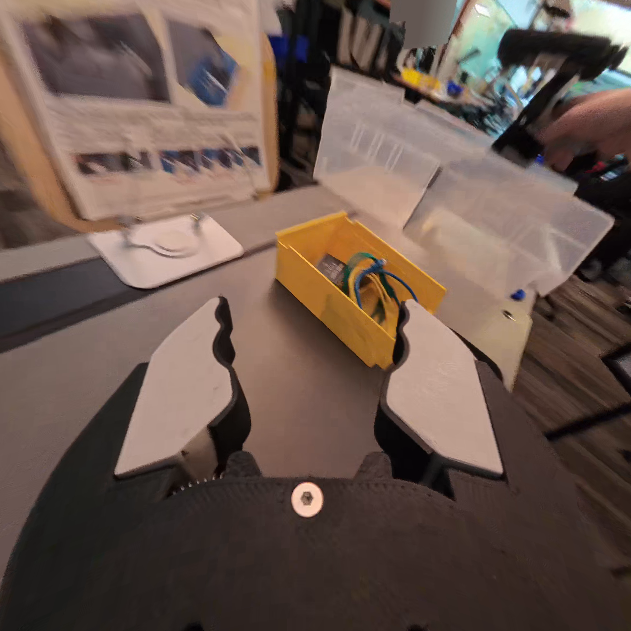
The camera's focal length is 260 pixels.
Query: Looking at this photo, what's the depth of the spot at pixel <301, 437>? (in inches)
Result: Maybe 14.5 inches.
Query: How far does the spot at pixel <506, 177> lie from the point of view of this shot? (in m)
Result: The depth is 0.352 meters.
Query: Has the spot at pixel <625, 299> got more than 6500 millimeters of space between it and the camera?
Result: No
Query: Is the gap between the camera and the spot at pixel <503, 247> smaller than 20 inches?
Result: Yes
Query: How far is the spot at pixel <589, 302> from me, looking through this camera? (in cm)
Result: It's 266.1 centimeters away.
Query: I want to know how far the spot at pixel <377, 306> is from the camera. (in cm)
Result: About 58.1 centimeters.
